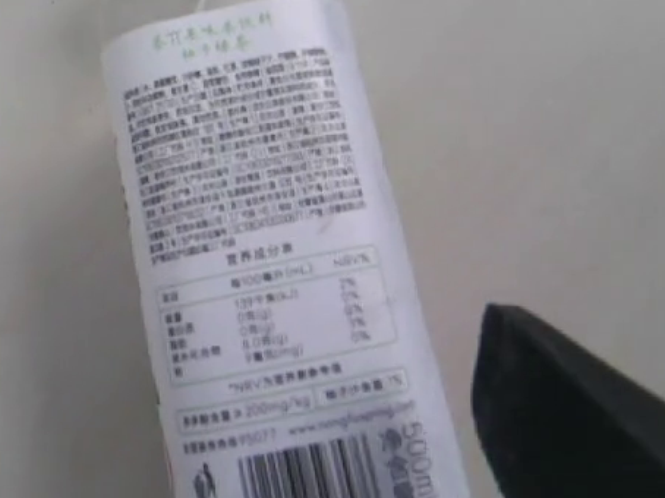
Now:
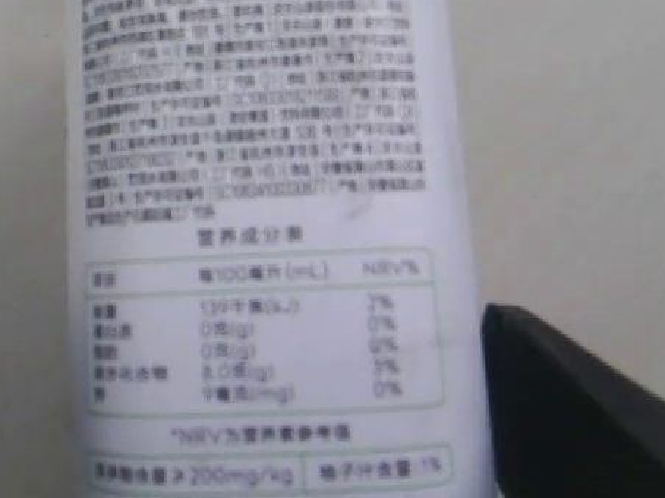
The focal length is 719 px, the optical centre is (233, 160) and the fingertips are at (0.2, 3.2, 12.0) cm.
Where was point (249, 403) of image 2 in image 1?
[275, 360]
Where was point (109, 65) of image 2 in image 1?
[152, 157]
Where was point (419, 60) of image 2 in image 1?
[349, 125]
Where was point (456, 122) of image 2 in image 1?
[382, 164]
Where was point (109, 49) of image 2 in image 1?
[150, 147]
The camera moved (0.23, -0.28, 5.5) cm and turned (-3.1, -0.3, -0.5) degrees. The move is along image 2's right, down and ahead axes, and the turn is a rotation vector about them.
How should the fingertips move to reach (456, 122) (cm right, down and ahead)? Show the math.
In image 1: (382, 164)
Lens distortion: small
Corrected for the turn = (382, 164) rotated by (3.1, 0.3, 0.5) degrees = (386, 126)
Disparity in x = 386 - 456 = -70 px
Pixels from centre = 386 - 233 = 153 px
Depth = (focal length * move right - pixels from centre * move ahead) / disparity = (719 * 0.23 - 153 * 5.5) / (-70) = (165.37 - 841.5) / (-70) = -676.13 / (-70) = 9.7 cm
Right of the camera = (x - centre x) * depth / focal length = (456 - 233) * 9.7 / 719 = 3.0 cm
Down from the camera = (y - centre y) * depth / focal length = (122 - 160) * 9.7 / 719 = -0.5 cm
From the fingertips = (right, down, depth) - fingertips = (3.0, -0.5, 9.7) - (0.2, 3.2, 12.0) = (2.8, -3.7, -2.3) cm
Is that point where the fingertips would close? no
